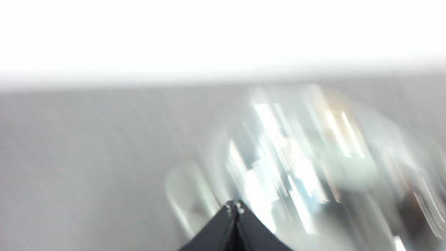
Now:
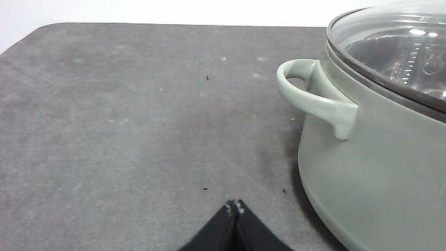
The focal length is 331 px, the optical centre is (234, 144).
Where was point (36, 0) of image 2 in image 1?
out of view
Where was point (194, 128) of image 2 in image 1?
[115, 198]
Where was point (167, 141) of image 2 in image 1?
[92, 216]
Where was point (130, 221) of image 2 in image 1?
out of view
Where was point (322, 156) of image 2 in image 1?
hidden
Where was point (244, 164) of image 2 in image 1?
[159, 230]
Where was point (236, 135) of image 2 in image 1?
[152, 200]
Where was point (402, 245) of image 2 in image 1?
out of view
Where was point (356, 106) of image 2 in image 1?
hidden
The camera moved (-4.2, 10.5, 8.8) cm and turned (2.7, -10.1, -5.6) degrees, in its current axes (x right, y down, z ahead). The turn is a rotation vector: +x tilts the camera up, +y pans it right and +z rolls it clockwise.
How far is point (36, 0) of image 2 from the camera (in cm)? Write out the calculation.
In image 1: out of view, so can't triangulate
Estimated depth: about 68.9 cm
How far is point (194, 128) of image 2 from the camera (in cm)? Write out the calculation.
In image 1: (115, 198)
Lens distortion: small
Without the rotation = (115, 198) rotated by (-2.7, 10.1, 5.6) degrees = (172, 203)
Shift in y = 203 - 128 = 75 px
Pixels from centre = 203 - 144 = 59 px
Depth = (focal length * move down - pixels from centre * move ahead) / shift = (331 * 10.5 - 59 * 8.8) / 75 = (3475.5 - 519.2) / 75 = 2956.3 / 75 = 39.4 cm
